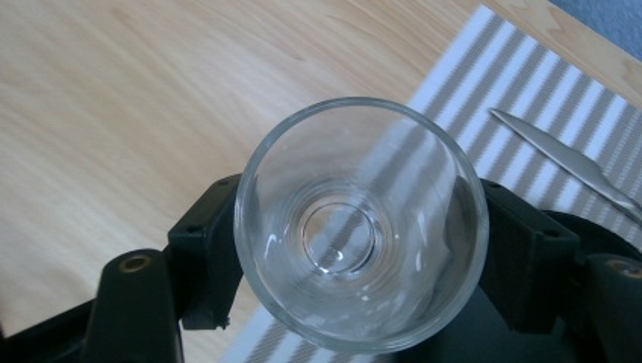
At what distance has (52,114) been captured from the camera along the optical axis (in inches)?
9.29

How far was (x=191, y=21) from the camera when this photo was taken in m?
0.261

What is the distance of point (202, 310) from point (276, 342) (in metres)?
0.162

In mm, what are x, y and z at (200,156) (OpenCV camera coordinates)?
(-87, -18, 239)

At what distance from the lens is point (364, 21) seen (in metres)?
0.275

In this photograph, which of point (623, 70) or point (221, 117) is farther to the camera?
point (623, 70)

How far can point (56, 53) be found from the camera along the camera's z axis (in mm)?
246

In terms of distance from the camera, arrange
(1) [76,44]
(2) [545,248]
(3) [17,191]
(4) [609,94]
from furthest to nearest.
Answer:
(4) [609,94] → (1) [76,44] → (3) [17,191] → (2) [545,248]

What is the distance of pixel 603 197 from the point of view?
0.259 meters

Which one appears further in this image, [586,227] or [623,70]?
[623,70]

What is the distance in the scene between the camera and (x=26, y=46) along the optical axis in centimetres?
24.5

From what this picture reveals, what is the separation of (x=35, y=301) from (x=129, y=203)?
0.267ft

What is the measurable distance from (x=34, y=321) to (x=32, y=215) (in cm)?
6.8

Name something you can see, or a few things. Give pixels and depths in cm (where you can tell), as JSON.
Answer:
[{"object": "clear drinking glass", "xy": [361, 223]}, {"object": "striped placemat", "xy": [486, 83], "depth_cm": 27.3}, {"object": "wooden table", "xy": [153, 99], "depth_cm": 24.5}, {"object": "knife", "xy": [568, 159], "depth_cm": 26.1}]

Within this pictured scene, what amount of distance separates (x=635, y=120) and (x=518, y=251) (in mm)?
309

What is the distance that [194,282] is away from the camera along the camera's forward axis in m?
0.073

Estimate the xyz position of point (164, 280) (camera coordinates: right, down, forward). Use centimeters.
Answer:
(-3.0, 1.9, 6.2)

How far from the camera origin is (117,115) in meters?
0.240
